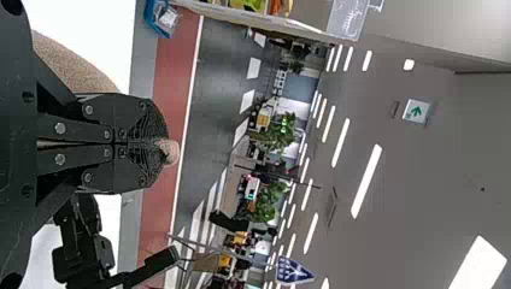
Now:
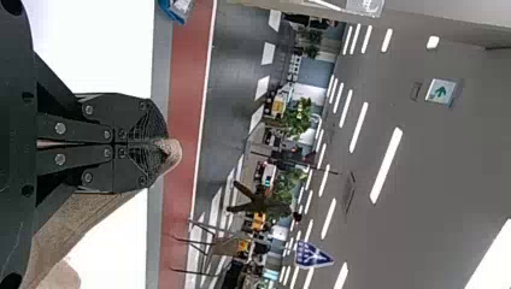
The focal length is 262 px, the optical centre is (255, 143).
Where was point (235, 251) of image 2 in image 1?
[216, 266]
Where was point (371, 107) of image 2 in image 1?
[353, 124]
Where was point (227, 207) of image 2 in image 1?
[208, 221]
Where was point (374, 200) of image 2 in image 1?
[355, 215]
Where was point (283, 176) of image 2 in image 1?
[267, 189]
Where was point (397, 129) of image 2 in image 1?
[376, 145]
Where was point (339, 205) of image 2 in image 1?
[321, 219]
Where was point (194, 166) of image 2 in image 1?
[176, 179]
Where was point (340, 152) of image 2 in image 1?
[323, 166]
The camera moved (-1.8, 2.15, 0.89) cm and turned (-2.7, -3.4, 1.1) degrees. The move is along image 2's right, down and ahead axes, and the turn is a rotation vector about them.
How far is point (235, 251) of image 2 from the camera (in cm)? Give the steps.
Match in image 1: (216, 266)
Lens distortion: small
With the camera's turn undone = (216, 266) rotated by (2.7, 3.4, -1.1) degrees = (235, 251)
Disparity in x = 235 - 235 = 0 px, too small to triangulate
Depth by eye ≈ 376.9 cm
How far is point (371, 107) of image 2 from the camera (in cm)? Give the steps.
Match in image 1: (353, 124)
Lens distortion: small
With the camera's turn undone = (353, 124) rotated by (2.7, 3.4, -1.1) degrees = (371, 109)
Disparity in y = 109 - 107 = 2 px, too small to triangulate
Depth by eye ≈ 576.0 cm
